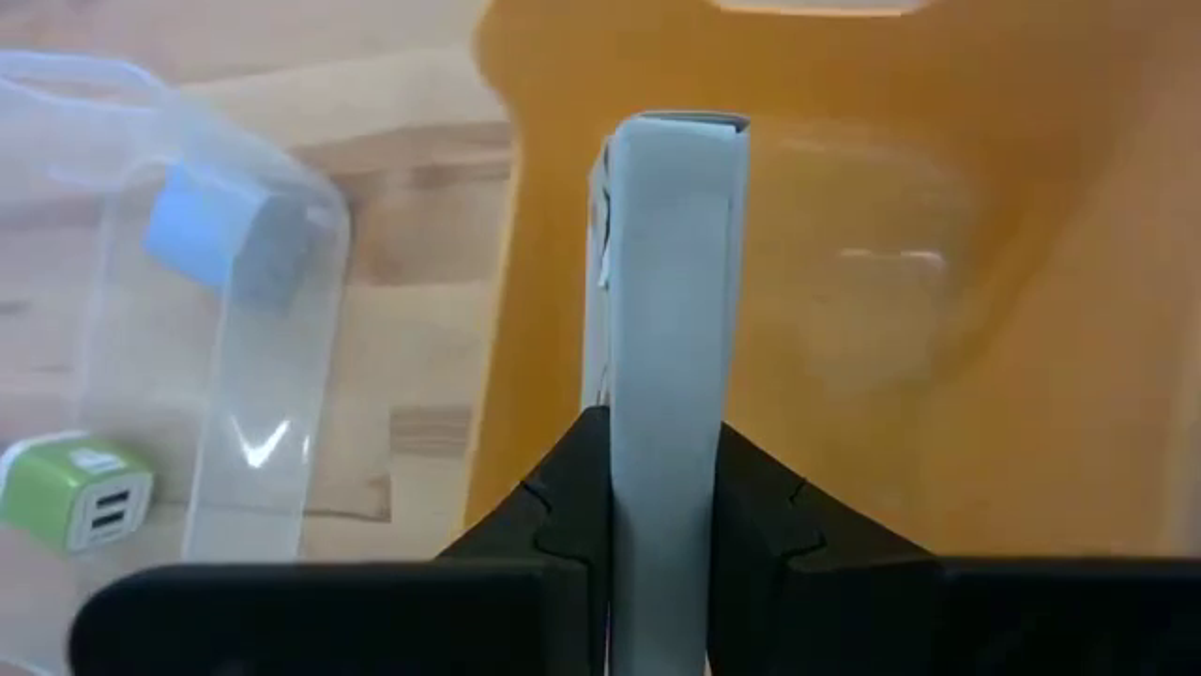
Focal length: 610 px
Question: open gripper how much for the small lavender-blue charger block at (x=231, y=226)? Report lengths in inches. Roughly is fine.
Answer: Best guess: 2 inches.

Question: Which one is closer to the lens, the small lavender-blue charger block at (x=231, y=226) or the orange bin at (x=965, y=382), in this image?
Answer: That would be the orange bin.

